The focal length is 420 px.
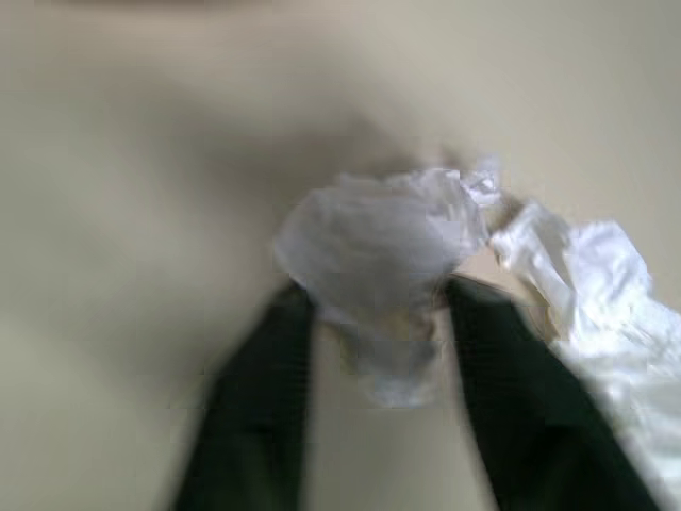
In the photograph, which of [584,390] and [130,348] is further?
[130,348]

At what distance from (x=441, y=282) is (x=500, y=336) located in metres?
0.023

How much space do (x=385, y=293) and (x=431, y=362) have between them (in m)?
0.019

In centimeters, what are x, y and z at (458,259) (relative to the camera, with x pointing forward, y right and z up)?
(9.7, 2.8, -0.1)

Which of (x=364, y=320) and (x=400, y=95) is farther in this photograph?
(x=400, y=95)

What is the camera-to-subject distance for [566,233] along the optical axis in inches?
5.12

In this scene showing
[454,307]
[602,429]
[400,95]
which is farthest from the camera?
[400,95]

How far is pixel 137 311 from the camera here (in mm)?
92

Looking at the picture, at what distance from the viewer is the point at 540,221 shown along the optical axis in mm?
132

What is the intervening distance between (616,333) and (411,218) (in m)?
0.085

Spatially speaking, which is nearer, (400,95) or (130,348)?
(130,348)

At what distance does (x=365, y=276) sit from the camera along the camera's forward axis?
0.089 meters

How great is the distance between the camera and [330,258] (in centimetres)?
9.0

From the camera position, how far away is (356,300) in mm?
89

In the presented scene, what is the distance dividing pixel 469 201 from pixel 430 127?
0.042 metres

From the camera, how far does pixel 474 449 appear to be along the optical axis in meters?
0.076

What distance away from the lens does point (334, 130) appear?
0.124 meters

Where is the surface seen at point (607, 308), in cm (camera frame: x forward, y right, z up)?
(12.8, 8.4, -1.6)

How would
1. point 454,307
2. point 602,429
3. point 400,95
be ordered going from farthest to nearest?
point 400,95 > point 454,307 > point 602,429

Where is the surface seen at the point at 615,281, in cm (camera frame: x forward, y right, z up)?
(13.1, 8.8, -0.8)

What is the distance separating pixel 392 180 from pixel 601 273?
0.076 m

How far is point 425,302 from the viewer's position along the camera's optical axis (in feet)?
0.297

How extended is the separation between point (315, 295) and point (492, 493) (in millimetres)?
48
